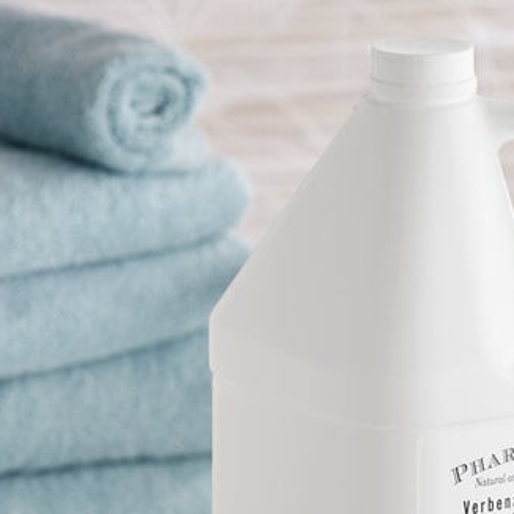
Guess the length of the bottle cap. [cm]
3.7
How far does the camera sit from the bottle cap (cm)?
106.8
